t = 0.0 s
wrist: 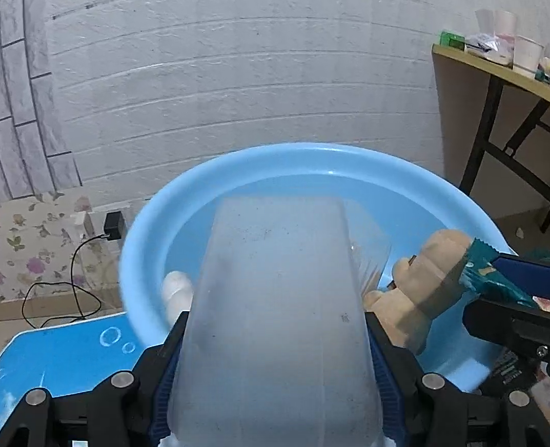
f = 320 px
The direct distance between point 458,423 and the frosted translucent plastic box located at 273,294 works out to 2.8 inches.
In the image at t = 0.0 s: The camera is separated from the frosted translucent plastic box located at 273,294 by 4.1 inches.
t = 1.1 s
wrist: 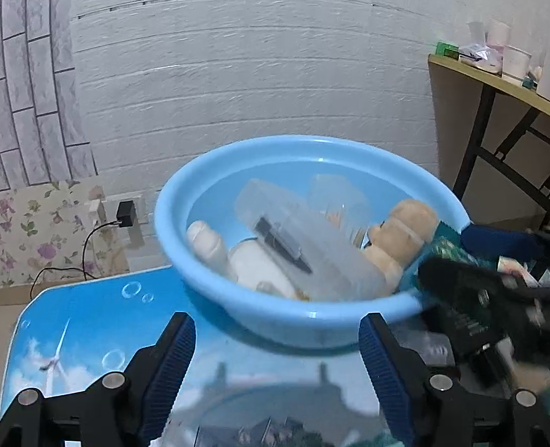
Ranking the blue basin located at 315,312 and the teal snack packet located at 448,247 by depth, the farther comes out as the teal snack packet.
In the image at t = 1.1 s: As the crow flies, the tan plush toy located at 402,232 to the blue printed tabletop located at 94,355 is 10.5 inches.
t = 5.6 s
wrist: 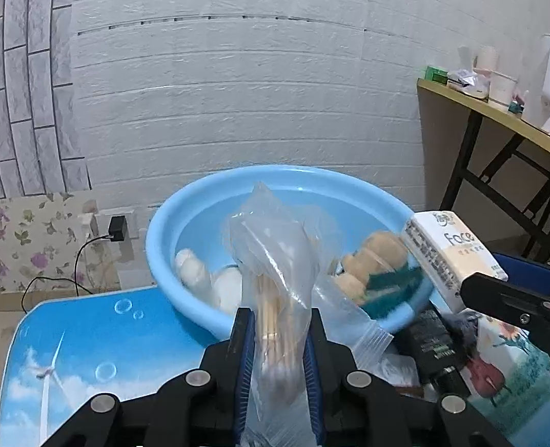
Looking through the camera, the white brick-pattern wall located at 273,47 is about 25.4 inches away.
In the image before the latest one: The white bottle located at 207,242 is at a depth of 7.5 inches.
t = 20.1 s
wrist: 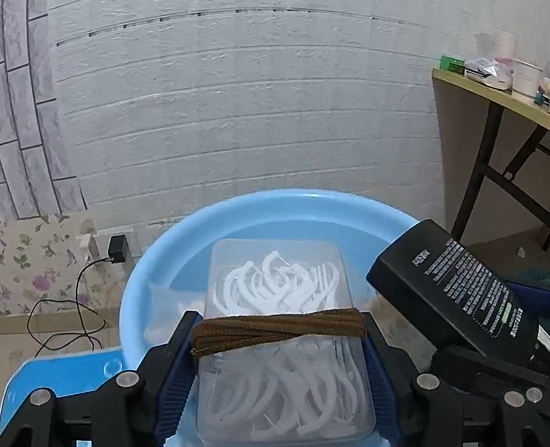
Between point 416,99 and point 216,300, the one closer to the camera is point 216,300.
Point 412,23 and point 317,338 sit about 30.7 inches from each other.
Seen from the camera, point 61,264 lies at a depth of 29.0 inches.
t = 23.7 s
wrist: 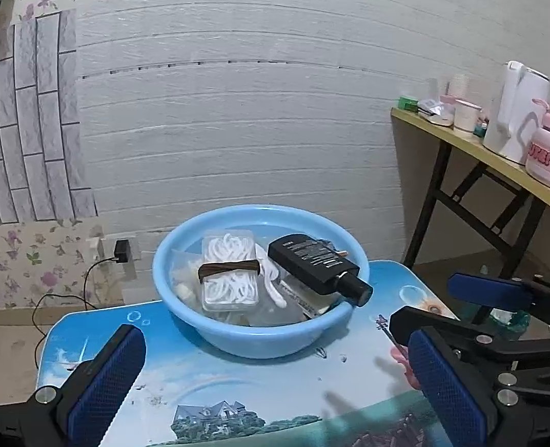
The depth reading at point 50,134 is 26.0 inches.
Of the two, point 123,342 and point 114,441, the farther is point 114,441.
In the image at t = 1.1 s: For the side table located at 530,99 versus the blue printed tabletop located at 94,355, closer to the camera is the blue printed tabletop.
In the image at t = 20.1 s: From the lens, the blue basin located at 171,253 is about 9.7 inches away.
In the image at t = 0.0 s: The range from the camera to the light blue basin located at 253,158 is 11.0 inches.
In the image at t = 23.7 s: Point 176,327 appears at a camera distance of 15.0 inches.
